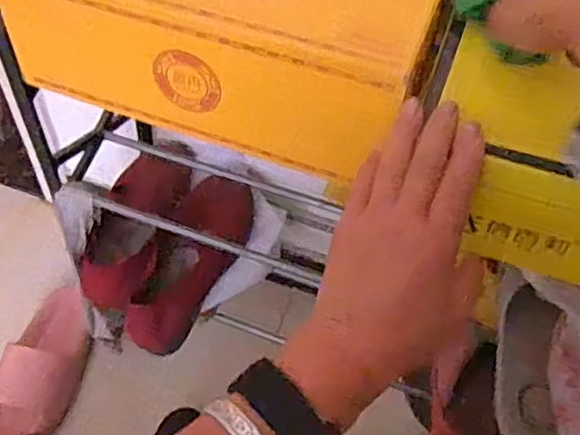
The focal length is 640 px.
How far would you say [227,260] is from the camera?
0.766m

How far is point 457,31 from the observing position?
0.445 metres

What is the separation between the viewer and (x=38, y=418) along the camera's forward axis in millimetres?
841

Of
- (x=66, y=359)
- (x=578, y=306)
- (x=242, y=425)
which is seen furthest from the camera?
(x=66, y=359)

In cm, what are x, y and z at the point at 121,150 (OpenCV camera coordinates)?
(-24.8, -9.8, 92.1)

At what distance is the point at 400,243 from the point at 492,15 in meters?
0.182

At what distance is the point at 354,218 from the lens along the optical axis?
0.391 metres

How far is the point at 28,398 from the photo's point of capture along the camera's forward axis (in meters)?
0.845

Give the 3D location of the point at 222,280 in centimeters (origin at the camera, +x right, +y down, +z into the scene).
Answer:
(-8.3, 7.6, 76.4)

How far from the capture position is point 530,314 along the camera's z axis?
22.03 inches

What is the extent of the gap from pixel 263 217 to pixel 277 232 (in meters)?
0.025

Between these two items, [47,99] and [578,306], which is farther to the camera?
[47,99]

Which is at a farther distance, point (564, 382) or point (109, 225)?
point (109, 225)

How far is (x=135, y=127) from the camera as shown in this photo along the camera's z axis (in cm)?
81.8

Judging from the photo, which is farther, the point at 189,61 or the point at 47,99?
the point at 47,99

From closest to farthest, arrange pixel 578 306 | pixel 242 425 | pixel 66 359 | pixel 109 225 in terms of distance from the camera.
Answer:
pixel 242 425 < pixel 578 306 < pixel 109 225 < pixel 66 359

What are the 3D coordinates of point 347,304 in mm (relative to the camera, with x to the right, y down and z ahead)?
(31, 49, 368)

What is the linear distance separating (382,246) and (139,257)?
41.5cm

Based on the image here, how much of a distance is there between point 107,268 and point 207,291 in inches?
4.75

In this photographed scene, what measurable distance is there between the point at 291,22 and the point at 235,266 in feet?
1.202

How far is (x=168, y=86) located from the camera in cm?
47.1

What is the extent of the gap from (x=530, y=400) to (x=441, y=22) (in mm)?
319

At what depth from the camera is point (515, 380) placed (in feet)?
1.846
